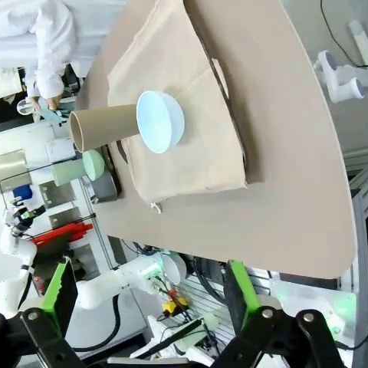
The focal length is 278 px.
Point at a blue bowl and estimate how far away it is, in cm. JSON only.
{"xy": [162, 122], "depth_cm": 46.5}
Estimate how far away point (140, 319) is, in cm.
479.3
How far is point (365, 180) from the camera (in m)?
0.41
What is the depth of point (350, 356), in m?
0.40
